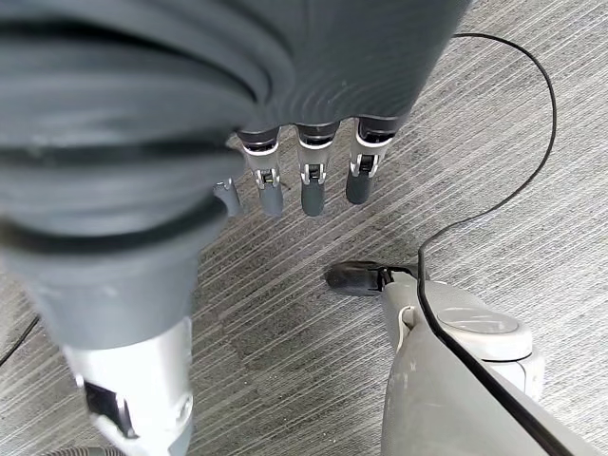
Looking at this photo, what's the depth of the spot at pixel (404, 129)? Use centimetres. Round it. Leave out the unit.
Answer: 59
Is the spot at pixel (183, 141) further away from the camera than the spot at pixel (300, 433)? Answer yes or no.
Answer: No
Am I right that the spot at pixel (331, 113) is closer to the camera than the spot at pixel (405, 249), or not? Answer yes or no.
Answer: Yes
How far is the spot at pixel (231, 394) from me, looking through this camera? Use centimetres. Round it. Leave out the unit.
Answer: 67
